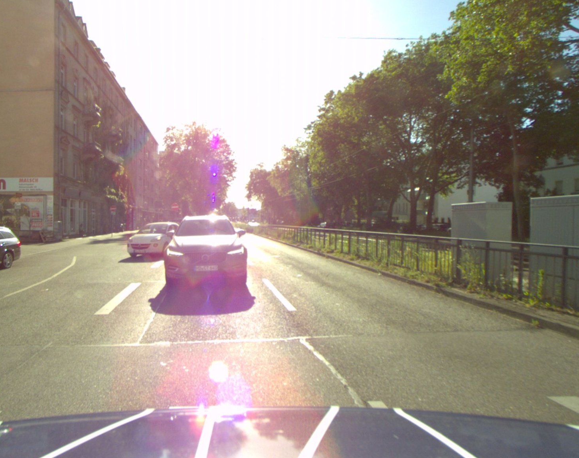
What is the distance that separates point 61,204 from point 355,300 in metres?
24.8

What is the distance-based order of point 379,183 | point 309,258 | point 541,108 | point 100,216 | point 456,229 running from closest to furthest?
point 456,229
point 309,258
point 541,108
point 100,216
point 379,183

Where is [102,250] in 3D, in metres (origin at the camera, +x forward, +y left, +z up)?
(18.76, 10.73, -1.21)

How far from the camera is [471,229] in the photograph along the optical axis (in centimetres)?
819

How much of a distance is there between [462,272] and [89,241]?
2529 cm

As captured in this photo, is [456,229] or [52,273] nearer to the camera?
[456,229]

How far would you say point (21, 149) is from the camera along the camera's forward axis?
22693 mm

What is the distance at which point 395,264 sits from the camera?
10433 mm

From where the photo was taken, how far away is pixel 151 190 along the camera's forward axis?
6344cm

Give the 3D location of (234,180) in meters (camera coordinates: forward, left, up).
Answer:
(65.60, 10.63, 8.89)

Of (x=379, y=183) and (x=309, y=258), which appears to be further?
(x=379, y=183)

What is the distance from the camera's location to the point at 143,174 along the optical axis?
55.7m

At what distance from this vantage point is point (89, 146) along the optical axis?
99.1 ft

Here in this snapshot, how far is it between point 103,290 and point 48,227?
20.0m

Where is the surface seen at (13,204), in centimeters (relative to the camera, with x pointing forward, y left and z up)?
(2262, 2016, 184)

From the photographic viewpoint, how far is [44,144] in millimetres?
22907

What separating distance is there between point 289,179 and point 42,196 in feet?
187

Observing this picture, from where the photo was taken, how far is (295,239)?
960 inches

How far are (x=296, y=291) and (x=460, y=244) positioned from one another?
355 cm

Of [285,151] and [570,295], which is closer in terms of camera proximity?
[570,295]

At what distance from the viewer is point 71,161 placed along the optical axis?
26103 mm

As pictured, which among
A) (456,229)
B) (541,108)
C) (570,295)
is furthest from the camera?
(541,108)

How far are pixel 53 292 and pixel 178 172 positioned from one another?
2099 inches
